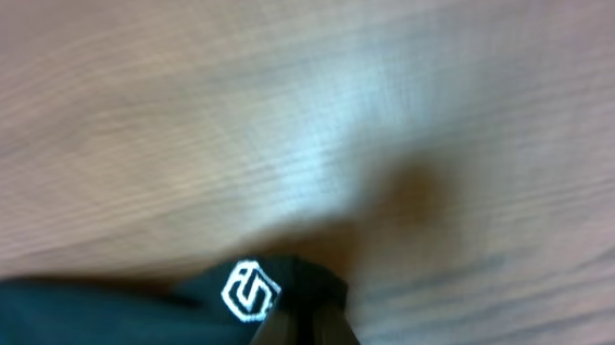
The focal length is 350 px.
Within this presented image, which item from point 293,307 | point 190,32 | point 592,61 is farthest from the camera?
point 190,32

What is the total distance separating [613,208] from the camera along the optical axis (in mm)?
115

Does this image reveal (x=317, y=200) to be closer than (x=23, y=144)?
Yes

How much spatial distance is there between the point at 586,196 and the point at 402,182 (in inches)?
2.34

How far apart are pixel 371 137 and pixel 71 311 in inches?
5.82

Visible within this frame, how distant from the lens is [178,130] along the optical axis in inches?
5.64

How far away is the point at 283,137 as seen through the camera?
0.135 metres

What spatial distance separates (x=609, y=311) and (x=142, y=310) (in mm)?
171

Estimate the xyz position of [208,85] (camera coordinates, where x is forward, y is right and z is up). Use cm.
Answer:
(14.0, -4.0, 3.5)

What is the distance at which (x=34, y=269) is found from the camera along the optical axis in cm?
15.9

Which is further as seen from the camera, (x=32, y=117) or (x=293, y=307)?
(x=32, y=117)

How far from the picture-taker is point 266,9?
0.442 feet

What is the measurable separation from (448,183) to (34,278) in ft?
0.607

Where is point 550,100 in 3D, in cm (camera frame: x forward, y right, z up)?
(11.8, 8.1, 2.4)

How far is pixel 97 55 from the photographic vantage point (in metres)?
0.149

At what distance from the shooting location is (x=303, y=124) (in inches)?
5.26

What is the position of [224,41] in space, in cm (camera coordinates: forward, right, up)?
(13.8, -3.3, 5.1)

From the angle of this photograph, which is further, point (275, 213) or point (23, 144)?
point (23, 144)

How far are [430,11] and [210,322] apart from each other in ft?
0.469

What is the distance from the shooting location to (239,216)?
5.50 inches

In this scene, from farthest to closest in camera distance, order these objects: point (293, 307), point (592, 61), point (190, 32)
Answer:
point (190, 32), point (592, 61), point (293, 307)

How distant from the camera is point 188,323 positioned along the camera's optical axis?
5.50 inches

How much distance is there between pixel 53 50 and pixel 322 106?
0.401ft
